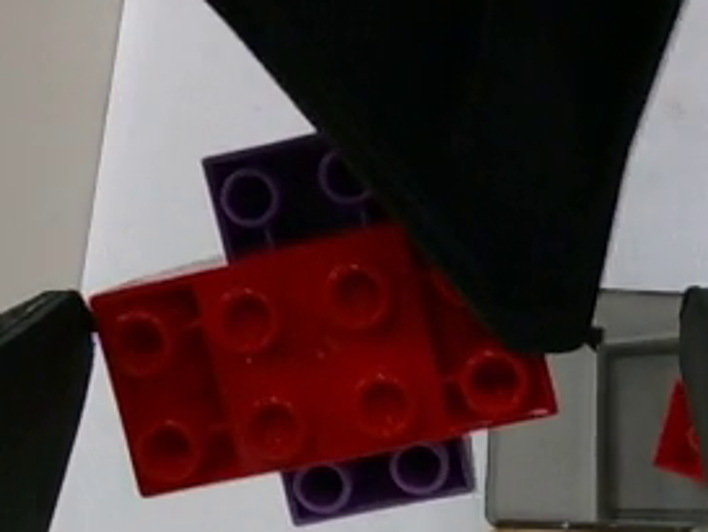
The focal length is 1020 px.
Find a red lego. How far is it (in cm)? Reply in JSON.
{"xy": [325, 349], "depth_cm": 14.3}
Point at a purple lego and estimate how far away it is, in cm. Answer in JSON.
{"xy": [436, 471], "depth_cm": 15.9}
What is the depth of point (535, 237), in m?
0.130
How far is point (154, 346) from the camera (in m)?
0.146
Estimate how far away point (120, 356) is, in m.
0.144
